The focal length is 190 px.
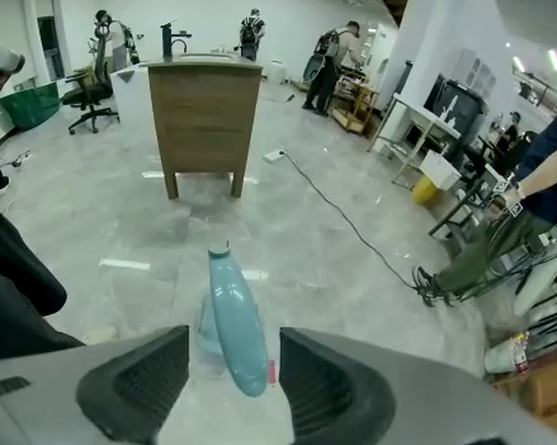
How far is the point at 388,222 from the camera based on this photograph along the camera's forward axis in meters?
1.49

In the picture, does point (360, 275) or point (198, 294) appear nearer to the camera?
point (198, 294)

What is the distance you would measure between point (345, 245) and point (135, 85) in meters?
2.27

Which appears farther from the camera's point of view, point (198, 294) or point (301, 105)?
point (301, 105)

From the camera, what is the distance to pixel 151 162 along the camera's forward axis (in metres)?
1.22

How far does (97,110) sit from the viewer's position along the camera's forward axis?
1.39 meters

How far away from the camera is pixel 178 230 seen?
3.011ft

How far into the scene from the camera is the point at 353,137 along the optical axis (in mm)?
2598

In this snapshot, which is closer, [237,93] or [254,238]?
[237,93]

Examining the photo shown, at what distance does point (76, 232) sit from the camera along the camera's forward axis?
27.46 inches

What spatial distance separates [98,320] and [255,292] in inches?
28.02

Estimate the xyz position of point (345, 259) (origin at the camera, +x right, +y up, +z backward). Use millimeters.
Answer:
(395, -208, -1116)

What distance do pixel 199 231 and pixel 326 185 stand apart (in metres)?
1.06

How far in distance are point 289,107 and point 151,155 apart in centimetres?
235.4

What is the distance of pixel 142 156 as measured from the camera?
1249 mm

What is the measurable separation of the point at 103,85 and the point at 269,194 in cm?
209.7

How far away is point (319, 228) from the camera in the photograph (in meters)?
1.21

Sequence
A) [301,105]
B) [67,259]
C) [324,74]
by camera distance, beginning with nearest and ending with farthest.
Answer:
1. [67,259]
2. [324,74]
3. [301,105]

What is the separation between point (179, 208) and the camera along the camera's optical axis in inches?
39.96

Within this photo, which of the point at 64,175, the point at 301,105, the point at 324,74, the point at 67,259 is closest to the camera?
the point at 67,259

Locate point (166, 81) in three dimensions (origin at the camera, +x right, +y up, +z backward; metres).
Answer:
(-0.407, 0.574, -0.584)

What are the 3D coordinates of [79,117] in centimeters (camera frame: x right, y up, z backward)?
(-256.1, 153.4, -154.5)

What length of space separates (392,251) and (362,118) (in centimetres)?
226.7
